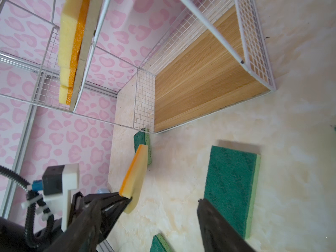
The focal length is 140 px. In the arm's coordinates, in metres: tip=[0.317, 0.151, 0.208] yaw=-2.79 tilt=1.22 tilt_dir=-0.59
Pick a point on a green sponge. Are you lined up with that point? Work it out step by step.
Green sponge: at (231, 191)
Going straight down, the gripper lands at: (269, 197)
Error right in the picture ≈ -0.039 m
Error up in the picture ≈ 0.007 m
Picture right, in the arm's axes = (cos(yaw), sin(yaw)) = (cos(-2.79), sin(-2.79)) = (-0.939, -0.344)
Picture up, in the arm's axes = (-sin(yaw), cos(yaw)) = (0.344, -0.939)
Move = error right × picture right + error up × picture up = -0.039 × (-0.939, -0.344) + 0.007 × (0.344, -0.939) = (0.039, 0.007) m
New position = tip + move = (0.317, 0.151) + (0.039, 0.007) = (0.356, 0.158) m
Length of the move = √(0.039² + 0.007²) = 0.040 m
Lined up (within 0.02 m)? 0.040 ≥ 0.02, so no
